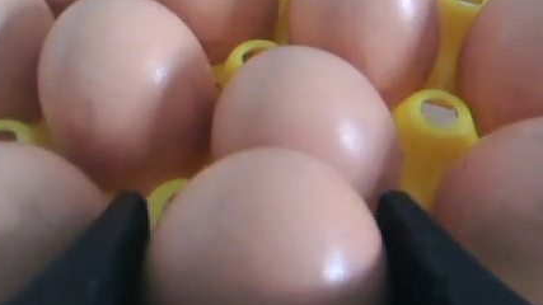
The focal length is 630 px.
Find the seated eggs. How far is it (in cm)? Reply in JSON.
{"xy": [299, 111], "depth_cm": 11.9}
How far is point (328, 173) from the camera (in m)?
0.097
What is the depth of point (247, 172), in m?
0.094
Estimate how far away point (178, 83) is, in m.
0.140
